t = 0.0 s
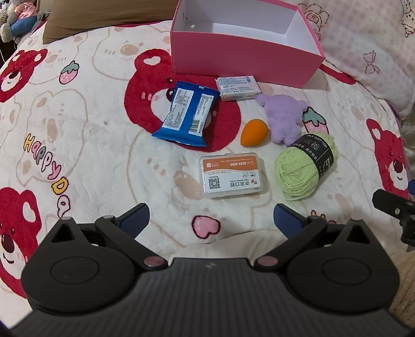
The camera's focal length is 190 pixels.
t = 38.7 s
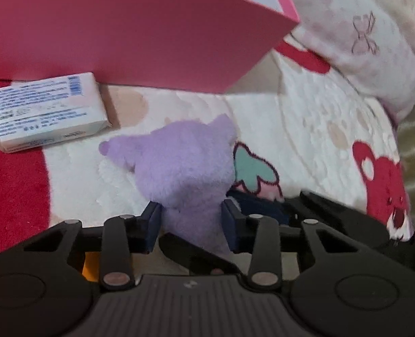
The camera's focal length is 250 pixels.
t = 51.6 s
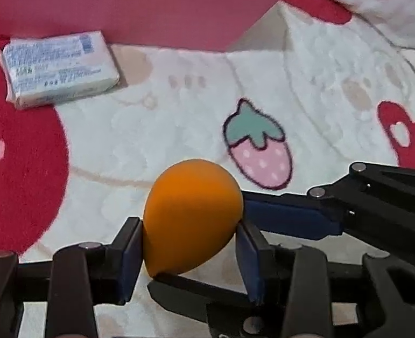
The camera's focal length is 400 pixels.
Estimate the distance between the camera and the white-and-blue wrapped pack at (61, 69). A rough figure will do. 26 centimeters
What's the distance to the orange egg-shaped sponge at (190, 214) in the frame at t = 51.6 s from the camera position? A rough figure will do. 15 centimeters
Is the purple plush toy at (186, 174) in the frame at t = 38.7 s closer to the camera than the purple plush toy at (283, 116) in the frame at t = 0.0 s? yes
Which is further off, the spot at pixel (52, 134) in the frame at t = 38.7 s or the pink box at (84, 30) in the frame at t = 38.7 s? the spot at pixel (52, 134) in the frame at t = 38.7 s
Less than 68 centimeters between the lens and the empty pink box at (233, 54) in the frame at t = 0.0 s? yes
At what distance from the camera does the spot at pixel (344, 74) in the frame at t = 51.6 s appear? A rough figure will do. 43 centimeters
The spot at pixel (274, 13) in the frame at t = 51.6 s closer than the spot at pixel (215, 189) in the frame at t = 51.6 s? no
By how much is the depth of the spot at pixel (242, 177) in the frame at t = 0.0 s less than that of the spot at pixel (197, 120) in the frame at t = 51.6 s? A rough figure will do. 5 centimeters
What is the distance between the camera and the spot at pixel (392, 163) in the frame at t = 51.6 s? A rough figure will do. 42 centimeters
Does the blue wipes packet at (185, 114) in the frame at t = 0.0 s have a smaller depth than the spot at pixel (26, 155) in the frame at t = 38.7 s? no
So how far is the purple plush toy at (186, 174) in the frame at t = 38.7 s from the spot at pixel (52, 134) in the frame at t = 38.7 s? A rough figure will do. 9 centimeters
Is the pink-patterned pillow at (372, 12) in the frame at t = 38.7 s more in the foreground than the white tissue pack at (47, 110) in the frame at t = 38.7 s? no
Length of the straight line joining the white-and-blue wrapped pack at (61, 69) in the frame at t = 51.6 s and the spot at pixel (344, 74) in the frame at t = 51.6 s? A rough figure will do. 31 centimeters
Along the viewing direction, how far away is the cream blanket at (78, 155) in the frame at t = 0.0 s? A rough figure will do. 28 centimeters
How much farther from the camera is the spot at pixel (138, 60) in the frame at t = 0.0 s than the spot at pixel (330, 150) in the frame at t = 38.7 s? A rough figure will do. 8 centimeters
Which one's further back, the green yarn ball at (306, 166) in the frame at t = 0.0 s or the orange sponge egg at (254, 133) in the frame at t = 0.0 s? the orange sponge egg
